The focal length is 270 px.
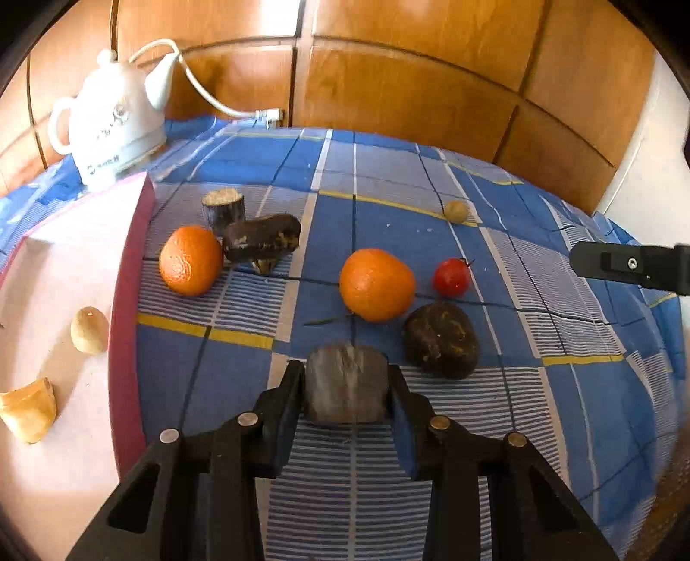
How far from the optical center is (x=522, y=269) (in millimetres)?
214

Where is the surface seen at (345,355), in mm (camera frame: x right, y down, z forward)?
(1, 20, 95)

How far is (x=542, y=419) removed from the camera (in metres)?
0.12

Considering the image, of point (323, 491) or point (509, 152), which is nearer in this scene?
point (323, 491)

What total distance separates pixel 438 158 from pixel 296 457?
1.326ft

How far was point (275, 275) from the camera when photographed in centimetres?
16.1

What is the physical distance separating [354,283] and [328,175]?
0.571 feet

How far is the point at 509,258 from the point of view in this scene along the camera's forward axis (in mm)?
219

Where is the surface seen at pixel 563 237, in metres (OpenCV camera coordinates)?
(0.315, -0.091, 0.273)

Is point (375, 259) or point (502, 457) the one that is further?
point (375, 259)

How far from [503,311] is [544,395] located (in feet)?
0.23

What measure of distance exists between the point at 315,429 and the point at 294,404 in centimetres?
2.5

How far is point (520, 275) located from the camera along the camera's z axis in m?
0.21

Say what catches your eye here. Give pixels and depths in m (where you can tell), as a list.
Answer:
- white kettle (117, 129)
- orange wedge (27, 414)
- pink tray (129, 303): 0.113 m
- dark round fruit (440, 338): 0.121 m
- tan ball (90, 329)
- dark cut chunk (346, 390): 0.089 m

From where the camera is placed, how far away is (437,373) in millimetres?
122

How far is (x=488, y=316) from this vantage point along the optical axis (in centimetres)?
16.8

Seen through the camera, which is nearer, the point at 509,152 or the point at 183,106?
the point at 183,106

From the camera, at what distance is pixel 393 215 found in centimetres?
22.5
